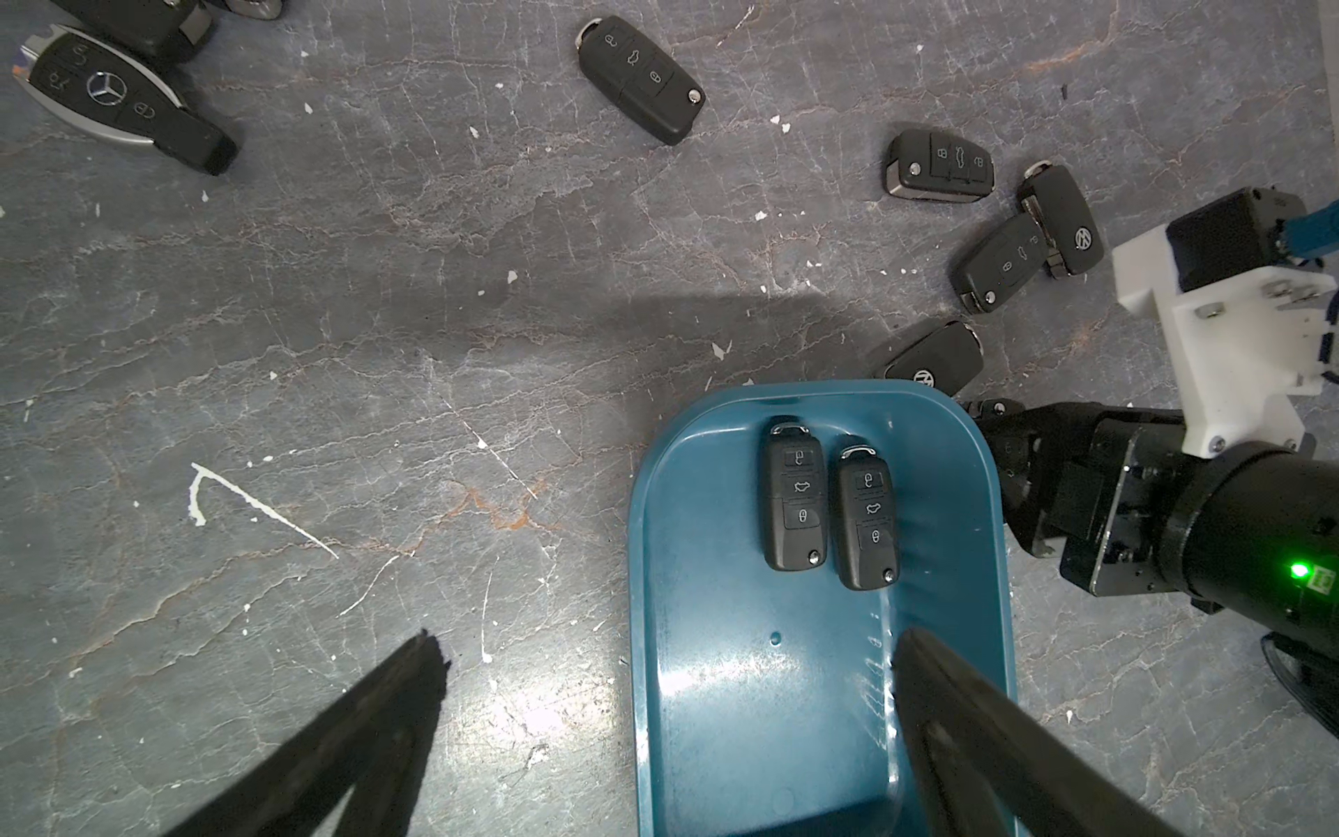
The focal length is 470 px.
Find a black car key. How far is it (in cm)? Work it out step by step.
Position in the image: (630, 68)
Endpoints: (615, 103), (662, 50)
Size in pixels = √((662 - 615)² + (103 - 50)²) = 71 px
Physical size ≈ 3.5 cm
Depth = focal length × physical size / size in pixels = 470 × 3.5 / 71 = 23.2 cm
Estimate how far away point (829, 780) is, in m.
0.25
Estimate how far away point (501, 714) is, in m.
0.22
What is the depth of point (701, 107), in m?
0.24
